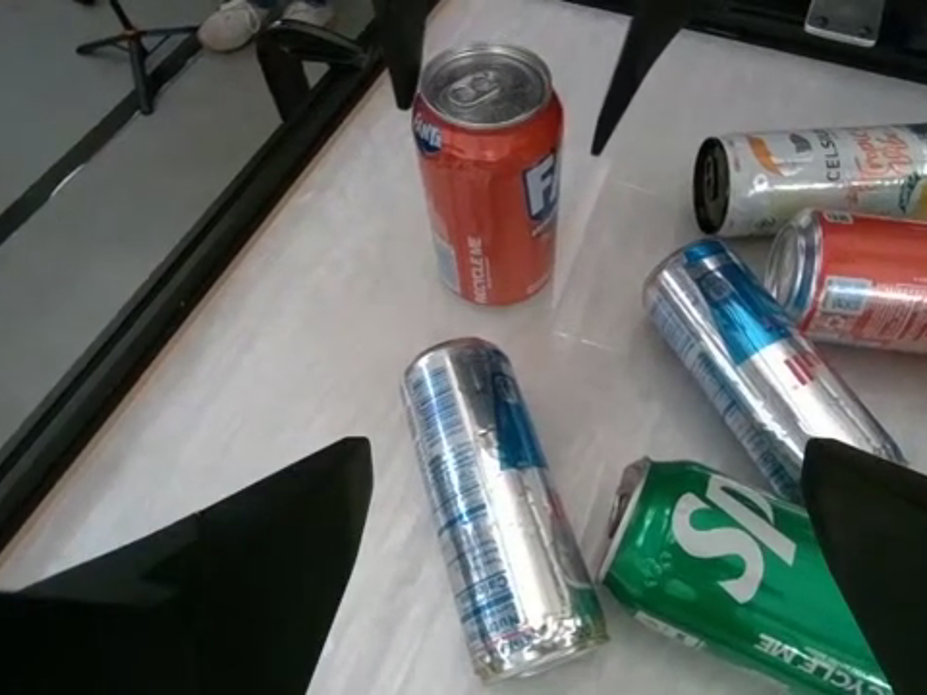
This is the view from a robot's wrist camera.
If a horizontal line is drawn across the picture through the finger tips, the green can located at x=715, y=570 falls below it.
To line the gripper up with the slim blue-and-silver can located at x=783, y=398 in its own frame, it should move 0.099 metres right and 0.053 metres down.
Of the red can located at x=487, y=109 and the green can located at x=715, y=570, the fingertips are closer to the green can.
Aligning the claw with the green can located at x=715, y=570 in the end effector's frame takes 0.055 metres right and 0.087 metres down.
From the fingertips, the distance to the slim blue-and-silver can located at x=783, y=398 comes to 0.185 metres.
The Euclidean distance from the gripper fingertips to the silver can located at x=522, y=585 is 0.126 metres.
